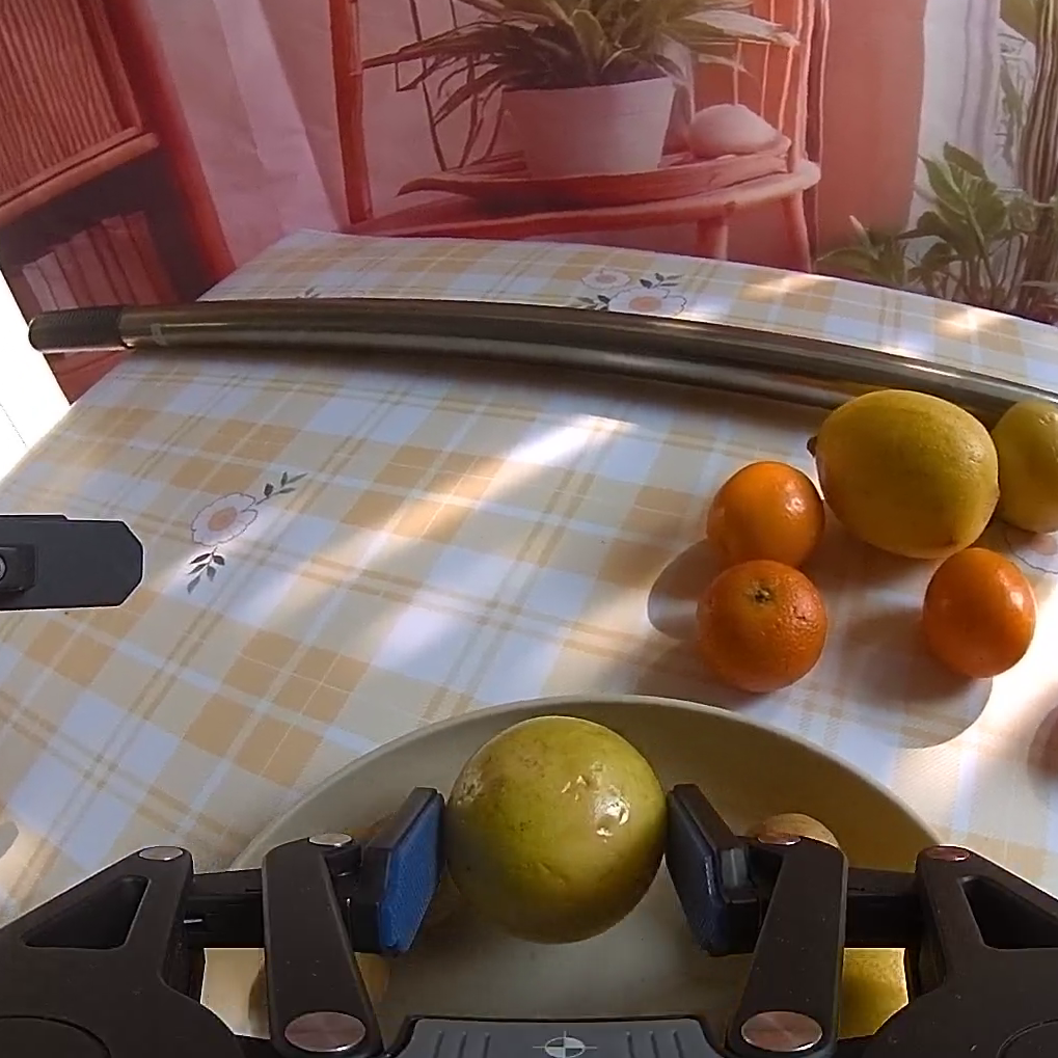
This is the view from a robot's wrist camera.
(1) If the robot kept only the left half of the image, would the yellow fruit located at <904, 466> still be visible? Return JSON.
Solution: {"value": "no"}
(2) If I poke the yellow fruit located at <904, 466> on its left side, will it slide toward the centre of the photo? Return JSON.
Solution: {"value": "no"}
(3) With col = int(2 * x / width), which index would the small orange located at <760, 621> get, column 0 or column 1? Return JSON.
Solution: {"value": "column 1"}
